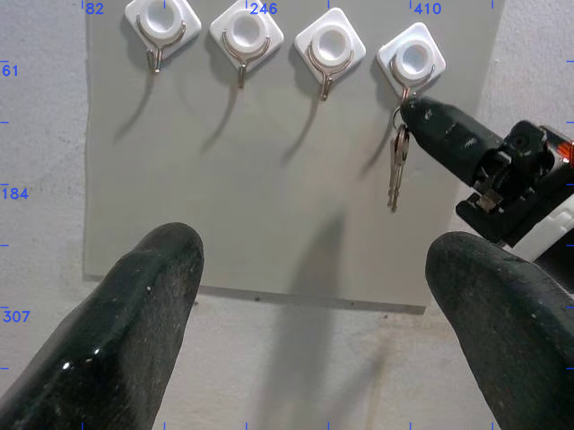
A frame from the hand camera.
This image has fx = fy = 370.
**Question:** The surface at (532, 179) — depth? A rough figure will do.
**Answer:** roughly 17 centimetres

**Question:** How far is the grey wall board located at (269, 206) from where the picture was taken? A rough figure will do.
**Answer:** roughly 29 centimetres

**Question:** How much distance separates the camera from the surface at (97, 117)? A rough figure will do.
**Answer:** roughly 27 centimetres

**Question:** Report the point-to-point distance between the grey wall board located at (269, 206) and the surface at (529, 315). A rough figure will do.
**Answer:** roughly 24 centimetres

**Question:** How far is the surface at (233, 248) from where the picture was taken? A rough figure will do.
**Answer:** roughly 30 centimetres

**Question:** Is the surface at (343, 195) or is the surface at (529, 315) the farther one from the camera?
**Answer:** the surface at (343, 195)

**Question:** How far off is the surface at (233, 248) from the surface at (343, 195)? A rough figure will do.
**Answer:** roughly 10 centimetres

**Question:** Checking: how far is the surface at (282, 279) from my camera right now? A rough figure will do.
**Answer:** roughly 31 centimetres

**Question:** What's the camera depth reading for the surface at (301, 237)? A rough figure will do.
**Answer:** roughly 30 centimetres

